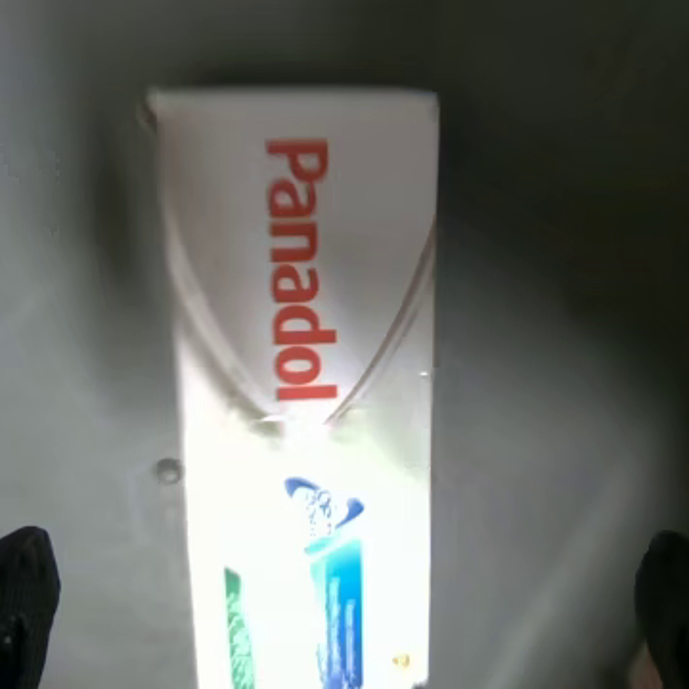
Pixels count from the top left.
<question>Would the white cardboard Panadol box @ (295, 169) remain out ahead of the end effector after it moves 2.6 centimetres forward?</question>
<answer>Yes.</answer>
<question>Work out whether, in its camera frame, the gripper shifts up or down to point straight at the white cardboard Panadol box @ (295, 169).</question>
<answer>Up.</answer>
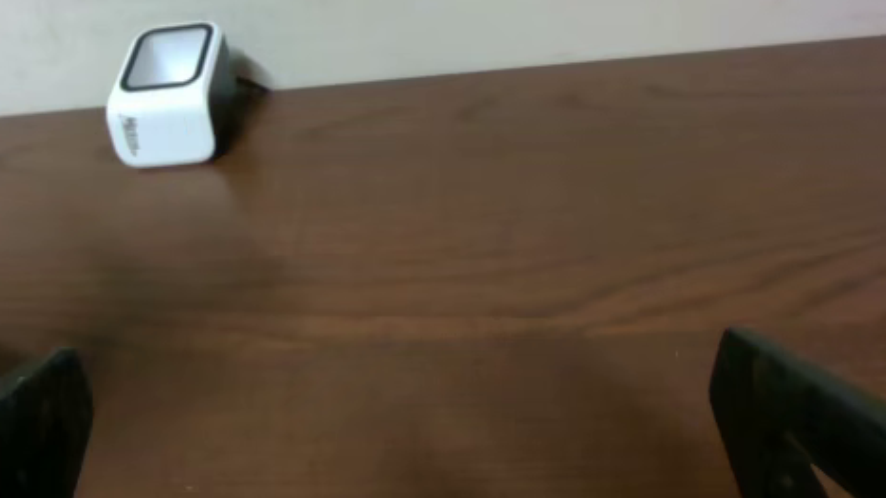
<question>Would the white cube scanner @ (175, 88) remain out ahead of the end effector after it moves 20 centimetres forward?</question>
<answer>Yes.</answer>
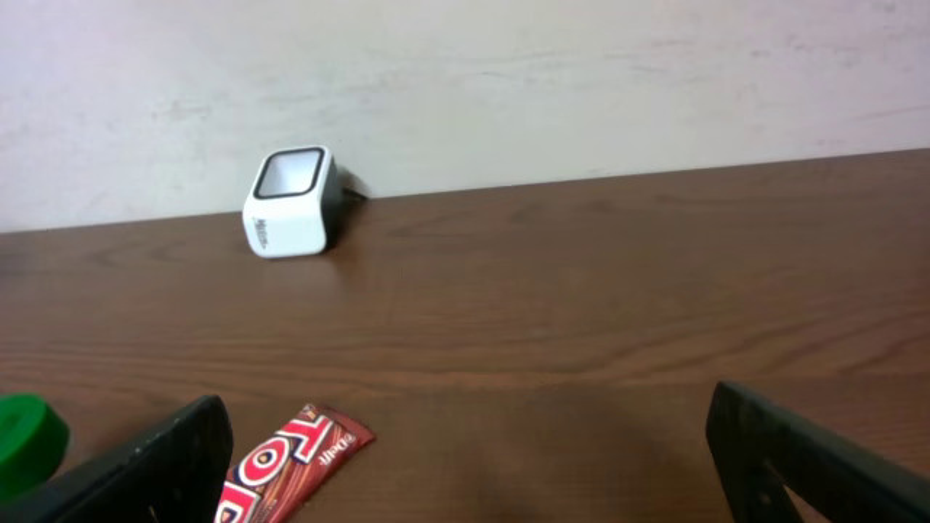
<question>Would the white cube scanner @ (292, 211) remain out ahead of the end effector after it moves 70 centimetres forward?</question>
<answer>No.</answer>
